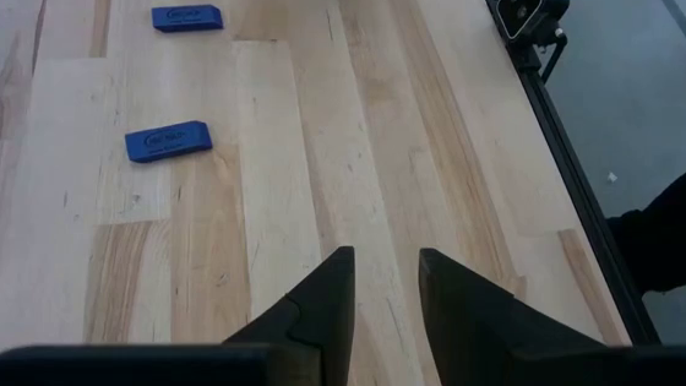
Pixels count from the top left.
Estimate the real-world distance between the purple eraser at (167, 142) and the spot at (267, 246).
Looks like 3.6 inches.
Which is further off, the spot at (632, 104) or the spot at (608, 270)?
Looks like the spot at (632, 104).
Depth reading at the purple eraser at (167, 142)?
About 9.9 inches.
